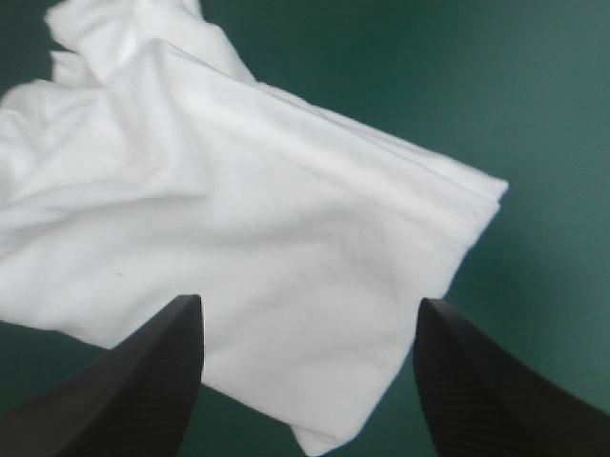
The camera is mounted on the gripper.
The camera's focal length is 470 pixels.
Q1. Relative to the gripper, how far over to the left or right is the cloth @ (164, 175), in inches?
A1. 2.8 left

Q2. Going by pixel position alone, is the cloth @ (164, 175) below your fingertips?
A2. no

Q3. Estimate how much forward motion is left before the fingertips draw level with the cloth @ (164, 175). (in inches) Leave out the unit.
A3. 4.9

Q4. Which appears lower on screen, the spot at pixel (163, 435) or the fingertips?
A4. the spot at pixel (163, 435)

